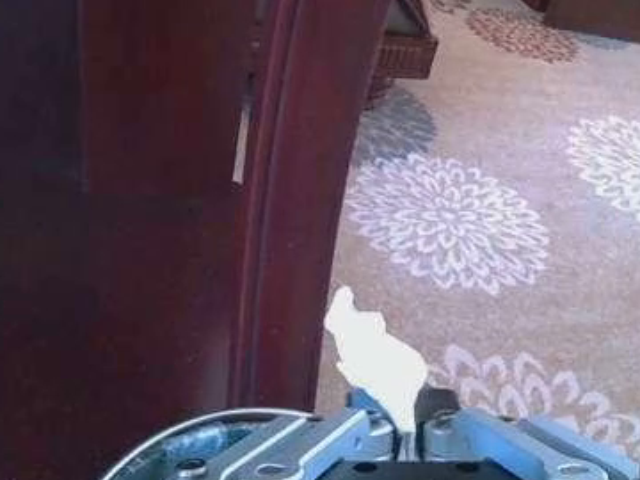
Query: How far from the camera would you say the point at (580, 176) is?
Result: around 122.6 centimeters
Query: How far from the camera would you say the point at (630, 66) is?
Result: around 168.2 centimeters
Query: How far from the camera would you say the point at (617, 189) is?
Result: around 121.8 centimeters
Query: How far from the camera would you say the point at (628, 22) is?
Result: around 178.5 centimeters
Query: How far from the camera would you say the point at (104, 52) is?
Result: around 74.6 centimeters
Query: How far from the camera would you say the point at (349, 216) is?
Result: around 101.3 centimeters
